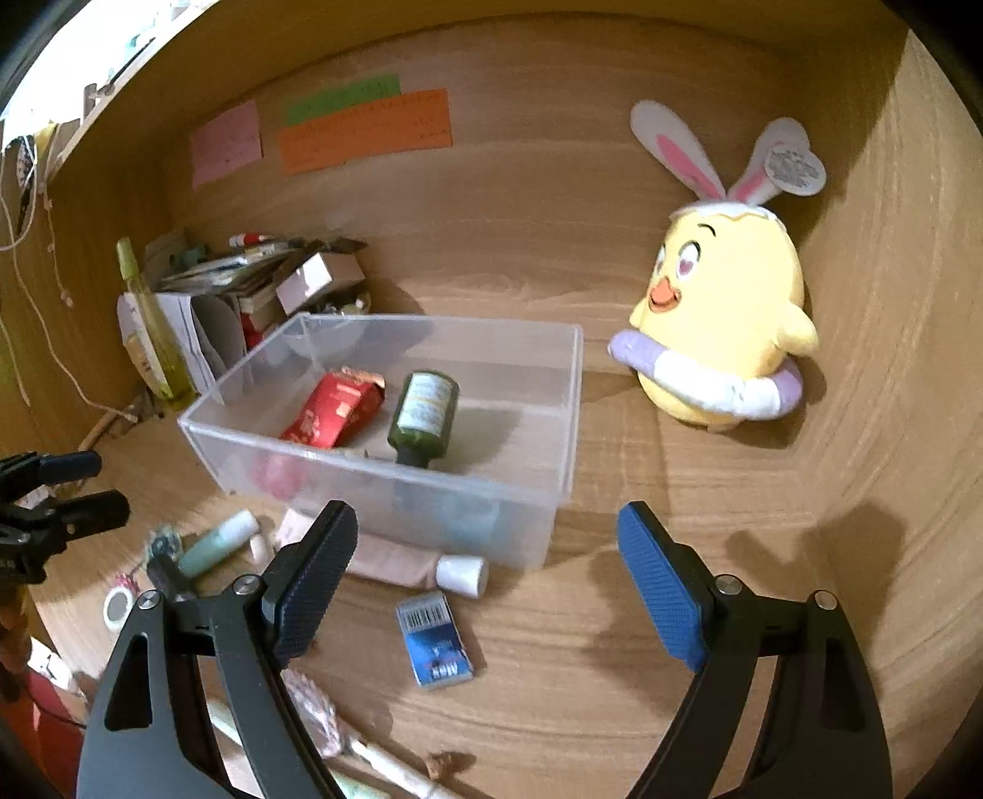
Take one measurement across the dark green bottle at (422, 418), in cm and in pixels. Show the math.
Actual span ≈ 3.8 cm
Edge pixels: (395, 413), (451, 424)
Span in pixels = √((451 - 395)² + (424 - 413)²) = 57 px
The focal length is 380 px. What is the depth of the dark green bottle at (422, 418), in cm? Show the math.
Distance = focal length · actual span / span in pixels = 380 · 3.8 / 57 = 25.3 cm
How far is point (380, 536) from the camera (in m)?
0.216
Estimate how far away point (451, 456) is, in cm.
27.6
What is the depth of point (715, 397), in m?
0.199
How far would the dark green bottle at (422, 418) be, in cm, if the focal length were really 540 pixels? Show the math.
Distance = focal length · actual span / span in pixels = 540 · 3.8 / 57 = 36.0 cm
